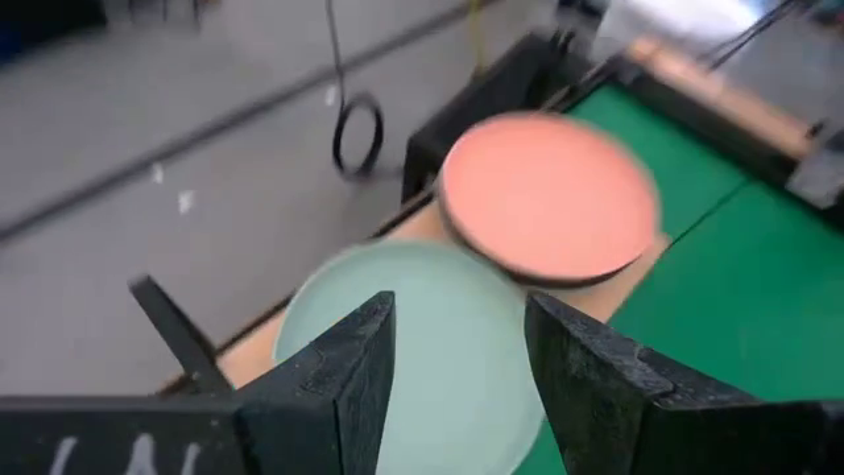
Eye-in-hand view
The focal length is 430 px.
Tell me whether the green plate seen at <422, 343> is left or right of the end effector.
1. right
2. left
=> 2.
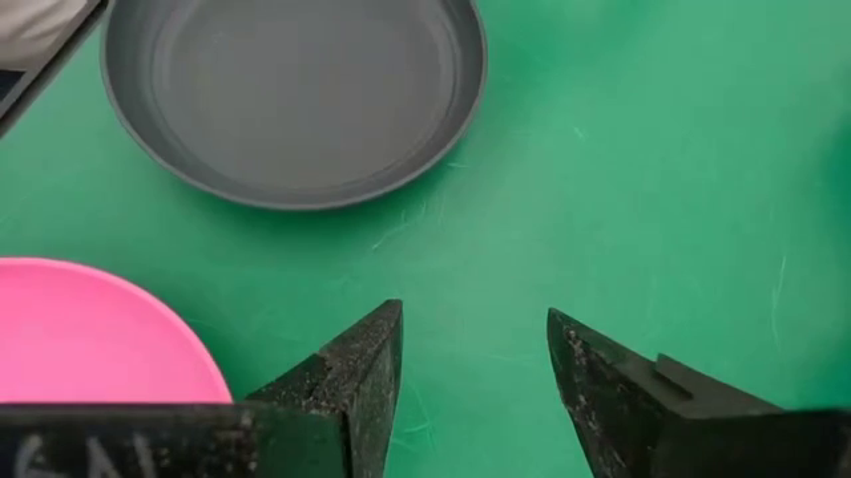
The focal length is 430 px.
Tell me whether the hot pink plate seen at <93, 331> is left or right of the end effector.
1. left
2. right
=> 1.
